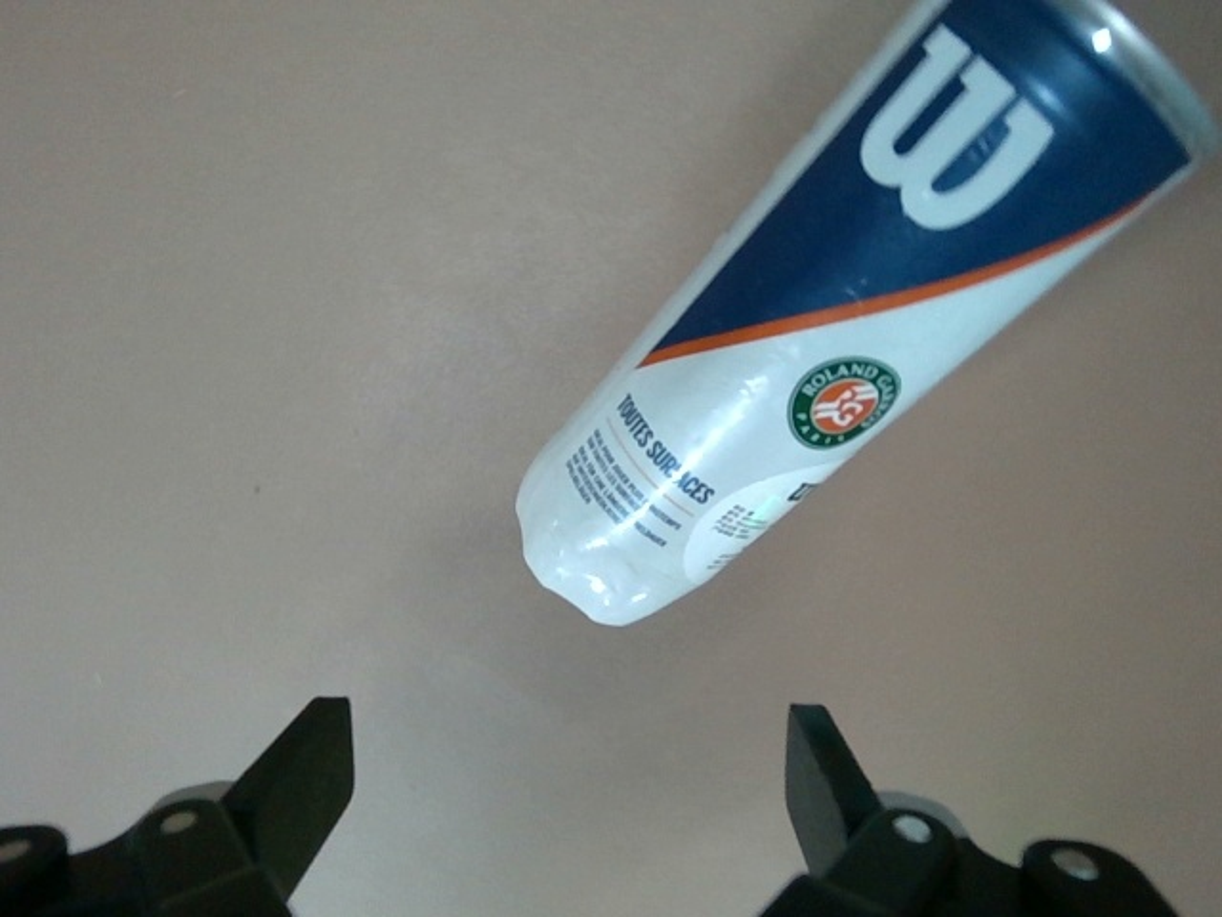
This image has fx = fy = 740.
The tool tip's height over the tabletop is 14.9 centimeters.
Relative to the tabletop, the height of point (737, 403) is 7.1 centimeters.
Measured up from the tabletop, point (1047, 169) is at 7.3 centimeters.
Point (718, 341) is 6.4 centimeters above the tabletop.
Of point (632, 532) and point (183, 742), point (183, 742) is lower.
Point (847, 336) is 7.2 centimeters above the tabletop.
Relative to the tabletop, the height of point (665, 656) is 0.0 centimeters.
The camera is 25.2 centimeters above the tabletop.
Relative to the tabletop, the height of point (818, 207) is 6.2 centimeters.
